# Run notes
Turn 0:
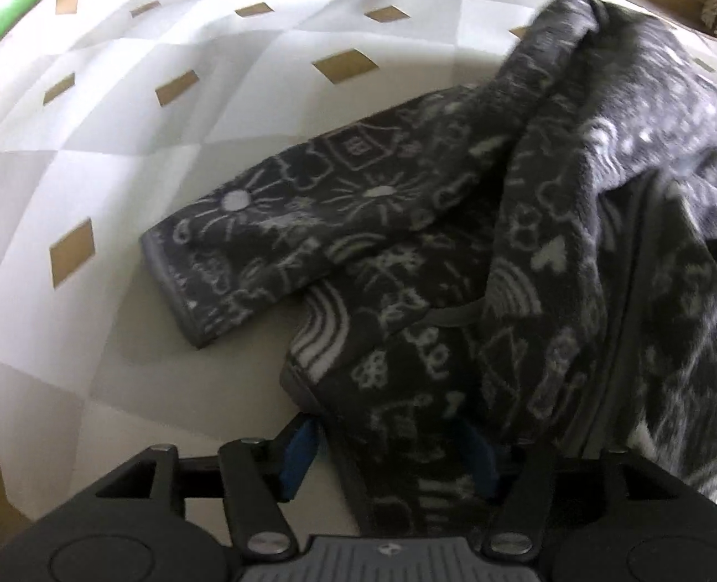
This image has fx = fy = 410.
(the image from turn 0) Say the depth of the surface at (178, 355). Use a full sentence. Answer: Looking through the camera, the surface at (178, 355) is about 7.7 in away.
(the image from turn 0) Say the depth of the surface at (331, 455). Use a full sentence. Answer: The surface at (331, 455) is at a depth of 6.2 in.
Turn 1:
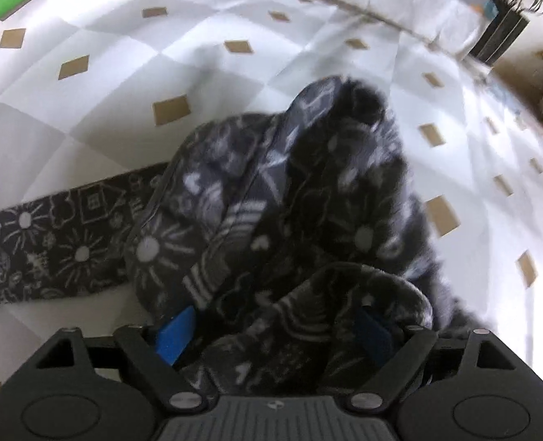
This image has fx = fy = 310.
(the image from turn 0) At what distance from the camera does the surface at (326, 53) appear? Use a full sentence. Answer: The depth of the surface at (326, 53) is 12.8 in.
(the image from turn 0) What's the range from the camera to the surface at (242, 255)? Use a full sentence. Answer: Seen from the camera, the surface at (242, 255) lies at a depth of 7.9 in.
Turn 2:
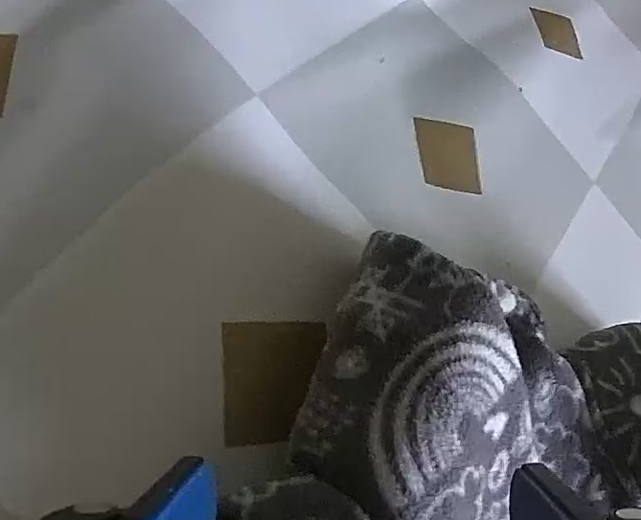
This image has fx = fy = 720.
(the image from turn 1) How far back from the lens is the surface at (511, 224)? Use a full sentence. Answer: From the lens, the surface at (511, 224) is about 14.5 in away.
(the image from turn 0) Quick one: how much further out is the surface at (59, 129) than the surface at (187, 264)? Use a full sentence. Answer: The depth gap between the surface at (187, 264) and the farther surface at (59, 129) is 3.6 in.
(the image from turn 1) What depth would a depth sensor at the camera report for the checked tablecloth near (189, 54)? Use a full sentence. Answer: From the look of it, the checked tablecloth near (189, 54) is 15.6 in from the camera.
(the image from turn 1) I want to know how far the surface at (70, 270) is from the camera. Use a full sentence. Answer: The image puts the surface at (70, 270) at a depth of 8.8 in.
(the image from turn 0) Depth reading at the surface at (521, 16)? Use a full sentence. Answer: The surface at (521, 16) lies at roughly 16.1 in from the camera.
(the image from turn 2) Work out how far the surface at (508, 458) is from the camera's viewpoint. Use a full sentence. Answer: Measured from the camera, the surface at (508, 458) is 9.3 in away.
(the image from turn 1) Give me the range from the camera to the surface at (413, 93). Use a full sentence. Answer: The camera sees the surface at (413, 93) at a depth of 19.3 in.
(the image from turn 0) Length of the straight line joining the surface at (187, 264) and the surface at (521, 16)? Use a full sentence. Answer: In the real scene, the surface at (187, 264) and the surface at (521, 16) are separated by 19.1 in, point to point.
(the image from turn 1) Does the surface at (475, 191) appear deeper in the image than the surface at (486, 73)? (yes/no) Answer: No.
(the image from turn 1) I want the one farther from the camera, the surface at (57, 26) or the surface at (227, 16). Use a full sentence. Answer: Seen from the camera, of the surface at (57, 26) and the surface at (227, 16) the further one is the surface at (227, 16).
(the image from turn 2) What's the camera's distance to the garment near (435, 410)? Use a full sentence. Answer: Relative to the camera, the garment near (435, 410) sits at a depth of 8.2 in.
